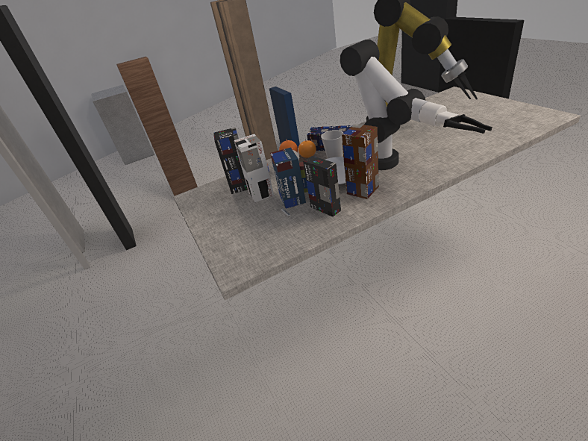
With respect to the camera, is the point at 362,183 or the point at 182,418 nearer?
the point at 362,183

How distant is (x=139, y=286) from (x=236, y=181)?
1.194m

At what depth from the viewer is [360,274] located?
1.835 m

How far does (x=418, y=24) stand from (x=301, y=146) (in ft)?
1.851

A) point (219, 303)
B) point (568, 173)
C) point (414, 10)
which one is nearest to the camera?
point (414, 10)

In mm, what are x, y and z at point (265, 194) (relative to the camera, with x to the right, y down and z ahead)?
(-95, -87, 1176)

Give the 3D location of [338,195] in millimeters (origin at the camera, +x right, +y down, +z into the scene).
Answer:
(129, -74, 1024)

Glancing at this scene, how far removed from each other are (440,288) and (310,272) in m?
0.650

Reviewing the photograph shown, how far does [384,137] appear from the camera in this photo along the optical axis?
1.127 m

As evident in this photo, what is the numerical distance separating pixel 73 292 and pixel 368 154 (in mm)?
1967

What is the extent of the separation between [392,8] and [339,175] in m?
0.586

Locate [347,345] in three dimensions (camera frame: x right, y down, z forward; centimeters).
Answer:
(23.0, 54.0, 152.5)

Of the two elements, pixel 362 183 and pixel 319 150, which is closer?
pixel 362 183

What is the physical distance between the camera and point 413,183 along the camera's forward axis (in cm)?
111.2

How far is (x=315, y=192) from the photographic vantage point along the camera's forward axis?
3.421 feet

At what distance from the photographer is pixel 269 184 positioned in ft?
3.819

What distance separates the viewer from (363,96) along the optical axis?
111.6 centimetres

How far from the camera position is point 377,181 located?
110.9 cm

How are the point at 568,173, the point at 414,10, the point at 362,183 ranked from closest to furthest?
the point at 362,183
the point at 414,10
the point at 568,173

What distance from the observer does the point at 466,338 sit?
1461 mm

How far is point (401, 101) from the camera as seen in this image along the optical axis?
3.463ft

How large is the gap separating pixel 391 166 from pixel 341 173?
0.556 feet
